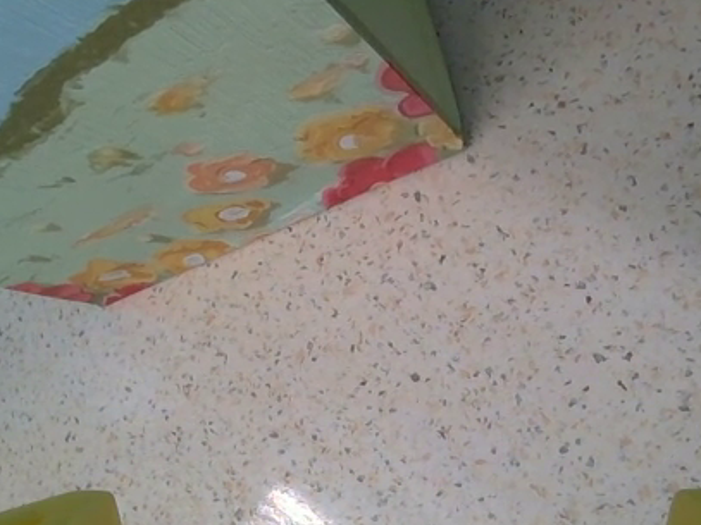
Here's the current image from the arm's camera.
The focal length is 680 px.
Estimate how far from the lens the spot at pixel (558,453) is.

23.4 centimetres

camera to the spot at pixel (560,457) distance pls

23.3 centimetres

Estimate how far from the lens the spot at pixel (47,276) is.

30.2 centimetres

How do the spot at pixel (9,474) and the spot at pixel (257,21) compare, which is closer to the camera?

the spot at pixel (257,21)

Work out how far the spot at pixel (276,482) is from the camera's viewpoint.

28.7 centimetres

